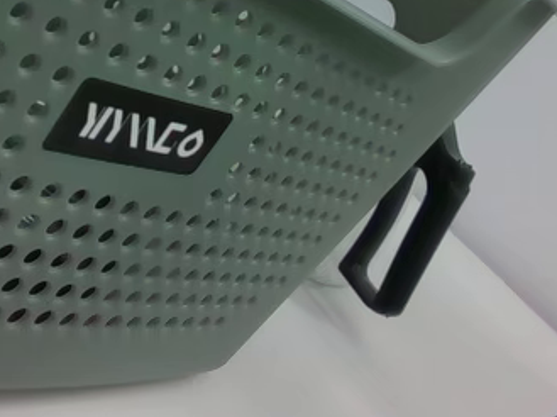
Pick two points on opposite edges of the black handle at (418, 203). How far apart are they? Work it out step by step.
Actual size: about 9.8 cm
Edge pixels: (363, 301), (456, 139)
Size in the image = sqrt((456 - 363)^2 + (301 - 139)^2) = 187 px
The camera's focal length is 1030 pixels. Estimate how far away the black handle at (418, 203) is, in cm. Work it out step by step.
Distance from the camera = focal length * actual size / size in the image = 1030 * 9.8 / 187 = 54.0 cm
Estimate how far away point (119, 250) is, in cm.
28.7
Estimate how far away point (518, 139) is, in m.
0.93
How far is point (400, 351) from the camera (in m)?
0.58
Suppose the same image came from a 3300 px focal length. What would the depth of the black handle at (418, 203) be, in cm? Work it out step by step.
Distance from the camera = focal length * actual size / size in the image = 3300 * 9.8 / 187 = 172.9 cm
